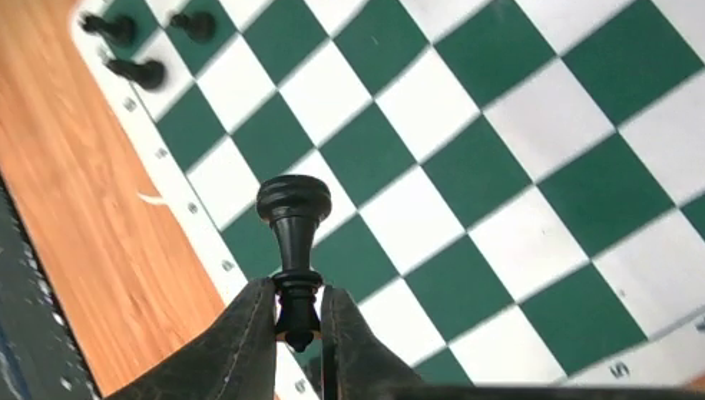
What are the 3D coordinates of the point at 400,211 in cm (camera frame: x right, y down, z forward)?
(2.2, 0.5, 28.4)

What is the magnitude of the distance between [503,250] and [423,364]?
0.065m

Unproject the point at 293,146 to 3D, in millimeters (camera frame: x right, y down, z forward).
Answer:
(-30, -26, 306)

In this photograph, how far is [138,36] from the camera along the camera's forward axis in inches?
13.55

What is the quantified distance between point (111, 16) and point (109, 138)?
7.0 cm

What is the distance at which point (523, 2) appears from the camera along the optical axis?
0.257m

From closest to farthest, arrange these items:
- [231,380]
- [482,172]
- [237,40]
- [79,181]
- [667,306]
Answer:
[231,380]
[667,306]
[482,172]
[237,40]
[79,181]

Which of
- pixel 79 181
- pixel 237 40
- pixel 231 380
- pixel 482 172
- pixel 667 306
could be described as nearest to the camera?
pixel 231 380

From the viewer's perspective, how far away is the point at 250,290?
5.18 inches

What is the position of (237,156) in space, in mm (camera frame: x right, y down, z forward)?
(-61, -22, 320)

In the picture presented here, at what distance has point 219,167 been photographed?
32.5cm

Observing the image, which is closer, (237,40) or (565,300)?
(565,300)

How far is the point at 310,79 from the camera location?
30.0cm

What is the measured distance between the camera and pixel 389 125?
0.284 m

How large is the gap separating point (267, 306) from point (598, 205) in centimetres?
16.9

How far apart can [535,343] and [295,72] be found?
0.548ft

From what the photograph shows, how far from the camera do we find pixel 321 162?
30.0 cm

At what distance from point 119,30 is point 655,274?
0.294 metres

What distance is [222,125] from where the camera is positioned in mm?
323

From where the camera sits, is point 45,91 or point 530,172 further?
point 45,91

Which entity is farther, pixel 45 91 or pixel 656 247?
pixel 45 91

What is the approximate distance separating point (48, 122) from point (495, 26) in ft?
0.920

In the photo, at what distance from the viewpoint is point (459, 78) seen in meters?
0.270
